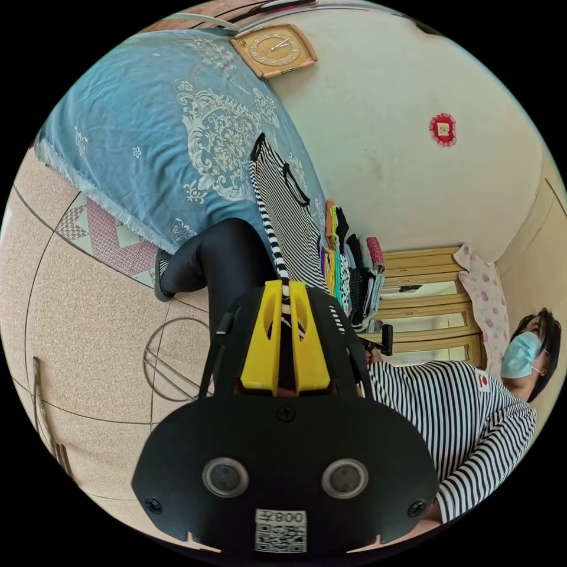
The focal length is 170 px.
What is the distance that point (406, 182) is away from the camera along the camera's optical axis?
1.05 meters

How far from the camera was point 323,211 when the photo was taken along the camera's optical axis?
4.037 ft

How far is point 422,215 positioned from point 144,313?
2.40 metres

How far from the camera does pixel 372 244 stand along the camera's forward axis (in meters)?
1.55

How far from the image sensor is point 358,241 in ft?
5.26

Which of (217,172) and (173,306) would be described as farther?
(173,306)

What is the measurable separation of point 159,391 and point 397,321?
2.19 m

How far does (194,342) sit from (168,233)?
626 millimetres

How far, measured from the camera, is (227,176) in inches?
12.46

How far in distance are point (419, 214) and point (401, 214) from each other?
0.21 metres

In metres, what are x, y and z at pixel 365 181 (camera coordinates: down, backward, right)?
(-0.924, -1.167, 0.691)

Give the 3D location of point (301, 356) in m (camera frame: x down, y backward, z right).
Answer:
(0.031, -0.072, 0.007)

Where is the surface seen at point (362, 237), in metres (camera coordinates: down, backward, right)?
(-0.547, -1.611, 0.824)

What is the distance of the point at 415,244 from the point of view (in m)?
1.75

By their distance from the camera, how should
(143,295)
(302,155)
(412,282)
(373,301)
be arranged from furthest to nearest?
(412,282) → (373,301) → (302,155) → (143,295)

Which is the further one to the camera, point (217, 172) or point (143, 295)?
point (143, 295)

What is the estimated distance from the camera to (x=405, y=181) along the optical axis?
104.7 cm

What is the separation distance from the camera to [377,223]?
1587 mm

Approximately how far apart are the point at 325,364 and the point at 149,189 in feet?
1.38

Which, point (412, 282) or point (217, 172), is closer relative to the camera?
point (217, 172)

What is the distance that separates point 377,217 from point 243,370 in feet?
6.29

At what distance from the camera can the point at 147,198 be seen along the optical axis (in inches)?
10.02

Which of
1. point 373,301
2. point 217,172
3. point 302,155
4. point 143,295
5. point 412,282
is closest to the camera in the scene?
point 217,172
